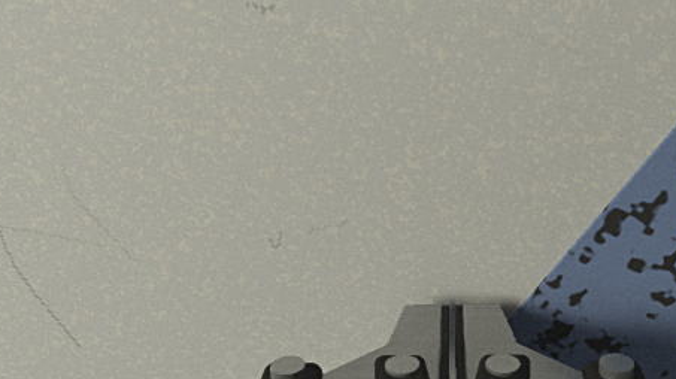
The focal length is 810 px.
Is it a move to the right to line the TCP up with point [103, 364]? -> no
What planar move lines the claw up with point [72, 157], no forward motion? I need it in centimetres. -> left 6.1cm / up 3.1cm
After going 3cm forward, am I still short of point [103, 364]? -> no
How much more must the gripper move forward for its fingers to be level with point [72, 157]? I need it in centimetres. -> 0.7cm
